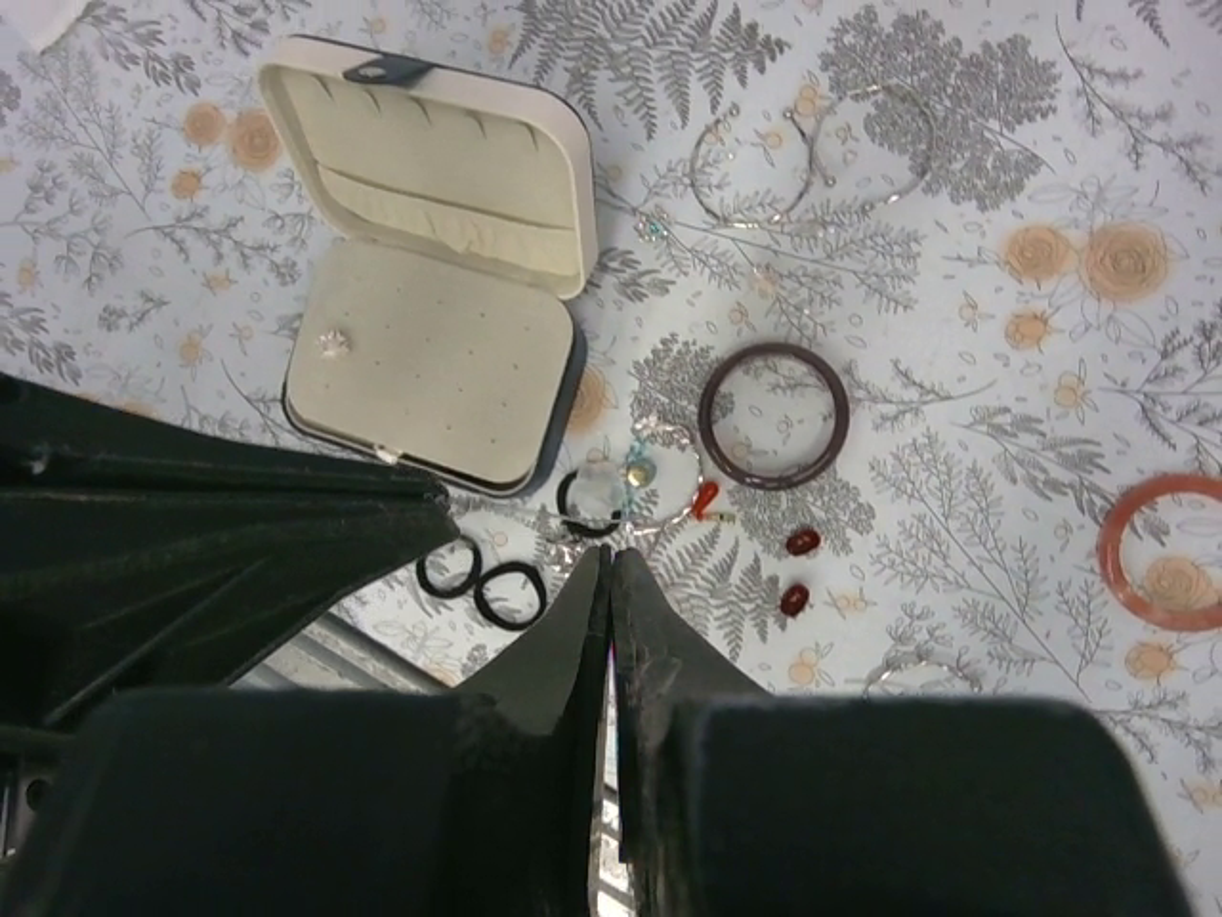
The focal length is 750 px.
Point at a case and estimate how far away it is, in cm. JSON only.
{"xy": [440, 352], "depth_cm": 39.9}
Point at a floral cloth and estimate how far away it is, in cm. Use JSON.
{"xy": [1016, 323], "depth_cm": 37.7}
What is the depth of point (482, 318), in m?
0.395
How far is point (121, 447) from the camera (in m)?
0.126
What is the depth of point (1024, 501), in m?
0.375
